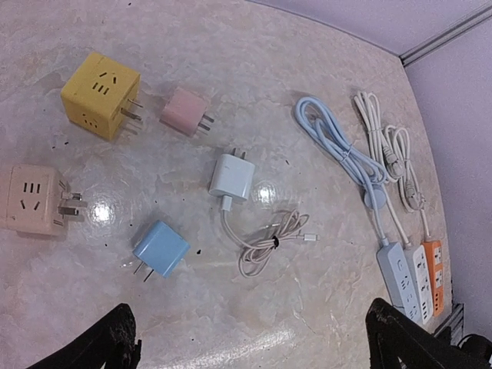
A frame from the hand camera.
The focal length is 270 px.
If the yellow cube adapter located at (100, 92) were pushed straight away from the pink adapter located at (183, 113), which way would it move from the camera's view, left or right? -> left
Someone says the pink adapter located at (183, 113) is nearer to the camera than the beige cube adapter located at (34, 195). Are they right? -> no
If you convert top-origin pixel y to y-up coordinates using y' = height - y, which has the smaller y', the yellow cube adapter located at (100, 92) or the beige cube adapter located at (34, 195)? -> the beige cube adapter
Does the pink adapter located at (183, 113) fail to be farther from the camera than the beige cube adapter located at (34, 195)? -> no
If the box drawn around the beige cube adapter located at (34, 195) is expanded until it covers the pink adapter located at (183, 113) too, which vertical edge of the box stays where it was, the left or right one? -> left
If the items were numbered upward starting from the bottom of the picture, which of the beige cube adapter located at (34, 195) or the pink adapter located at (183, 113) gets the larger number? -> the pink adapter
